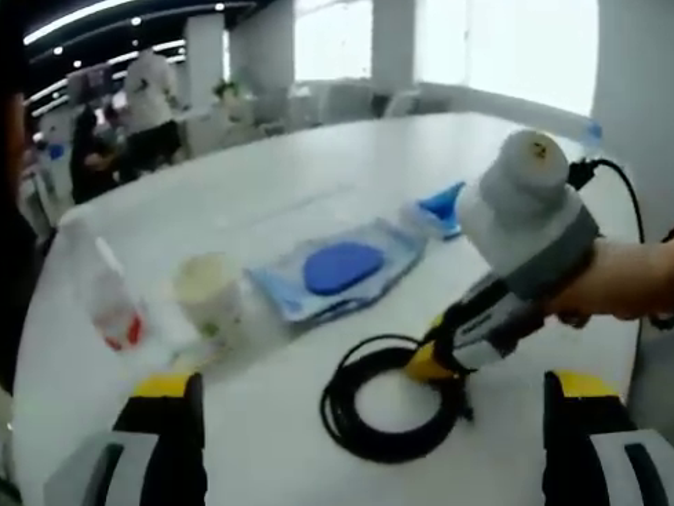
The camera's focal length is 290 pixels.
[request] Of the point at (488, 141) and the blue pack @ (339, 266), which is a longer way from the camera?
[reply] the point at (488, 141)
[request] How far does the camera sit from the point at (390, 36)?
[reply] roughly 2471 mm
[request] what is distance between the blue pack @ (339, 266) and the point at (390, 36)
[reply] roughly 3197 mm
